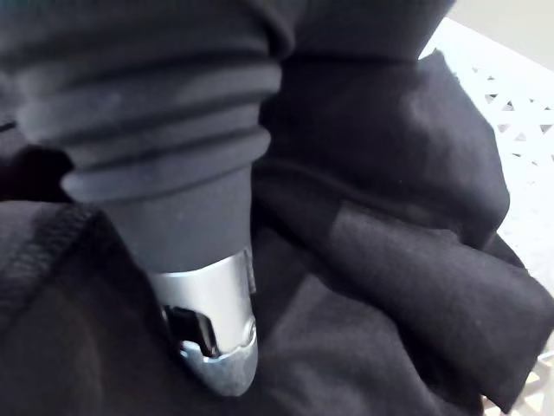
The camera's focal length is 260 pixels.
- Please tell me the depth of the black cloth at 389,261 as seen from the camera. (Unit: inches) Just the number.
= 3.8
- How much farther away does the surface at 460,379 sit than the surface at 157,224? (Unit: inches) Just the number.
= 1.2
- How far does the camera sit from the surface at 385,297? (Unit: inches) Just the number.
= 3.9
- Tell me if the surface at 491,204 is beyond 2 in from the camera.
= yes
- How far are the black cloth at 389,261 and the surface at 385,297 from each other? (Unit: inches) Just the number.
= 0.5
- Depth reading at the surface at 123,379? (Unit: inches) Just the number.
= 3.4
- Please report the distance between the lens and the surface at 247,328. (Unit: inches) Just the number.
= 3.3
